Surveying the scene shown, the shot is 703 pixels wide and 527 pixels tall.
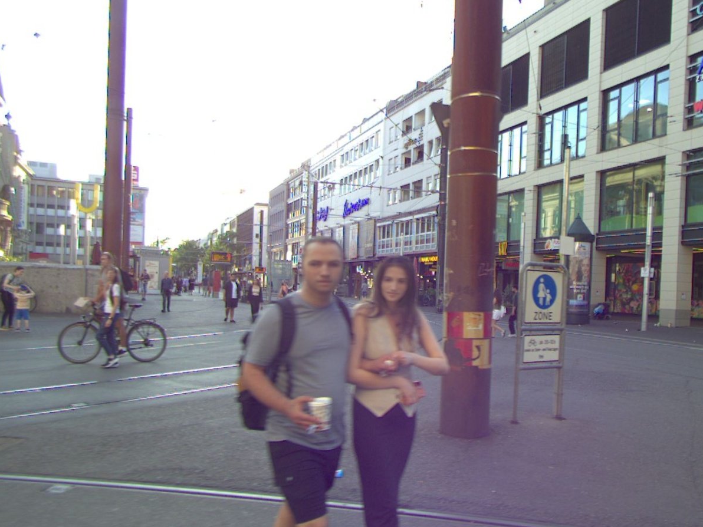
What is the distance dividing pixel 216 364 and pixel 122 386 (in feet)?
7.39

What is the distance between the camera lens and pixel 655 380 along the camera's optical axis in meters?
9.64

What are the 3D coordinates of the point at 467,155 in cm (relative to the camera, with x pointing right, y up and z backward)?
(114, 101, -567)

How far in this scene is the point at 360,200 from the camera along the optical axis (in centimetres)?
6734

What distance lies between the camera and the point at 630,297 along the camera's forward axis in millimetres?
35467

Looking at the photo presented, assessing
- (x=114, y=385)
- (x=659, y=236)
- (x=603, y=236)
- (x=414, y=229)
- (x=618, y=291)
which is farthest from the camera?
(x=414, y=229)

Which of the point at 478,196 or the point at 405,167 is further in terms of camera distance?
the point at 405,167

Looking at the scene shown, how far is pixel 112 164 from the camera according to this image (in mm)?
16528

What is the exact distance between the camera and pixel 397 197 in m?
57.9

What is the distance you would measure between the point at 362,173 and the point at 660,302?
1712 inches

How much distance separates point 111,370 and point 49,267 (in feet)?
46.8

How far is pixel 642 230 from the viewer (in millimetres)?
29153

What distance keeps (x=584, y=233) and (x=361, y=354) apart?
94.0 feet

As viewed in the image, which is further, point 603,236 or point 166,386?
point 603,236

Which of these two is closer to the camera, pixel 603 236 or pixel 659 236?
pixel 659 236

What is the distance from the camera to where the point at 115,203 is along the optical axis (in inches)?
651

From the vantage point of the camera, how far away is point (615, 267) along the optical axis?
36.8m

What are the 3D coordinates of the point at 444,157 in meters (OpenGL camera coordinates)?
(0.93, 1.00, -5.76)

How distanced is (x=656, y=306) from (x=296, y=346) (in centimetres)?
2954

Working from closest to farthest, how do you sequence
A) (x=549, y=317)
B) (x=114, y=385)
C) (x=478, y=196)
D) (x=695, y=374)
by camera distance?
(x=478, y=196) → (x=549, y=317) → (x=114, y=385) → (x=695, y=374)

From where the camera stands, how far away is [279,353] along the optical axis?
8.04ft

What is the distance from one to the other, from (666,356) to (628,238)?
18.0 metres

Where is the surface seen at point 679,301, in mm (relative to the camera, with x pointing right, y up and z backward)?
(15861, -1744, -27241)
